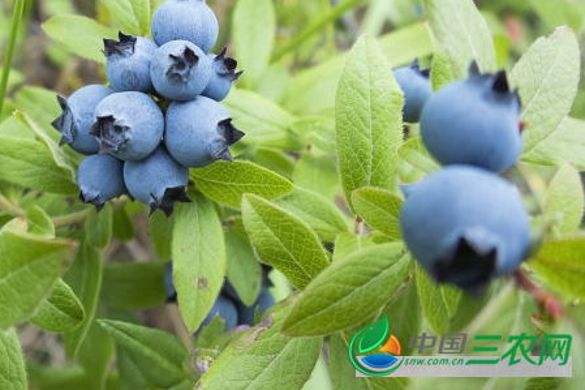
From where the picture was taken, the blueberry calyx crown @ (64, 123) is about 11.6 centimeters away.
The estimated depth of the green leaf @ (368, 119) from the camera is 11.7 centimeters.
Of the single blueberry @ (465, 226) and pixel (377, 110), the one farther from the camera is pixel (377, 110).
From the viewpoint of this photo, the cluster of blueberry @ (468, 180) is 8.6 centimeters away.
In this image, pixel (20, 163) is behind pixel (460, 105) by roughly 4.0 centimeters.
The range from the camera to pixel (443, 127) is 9.1 centimeters.
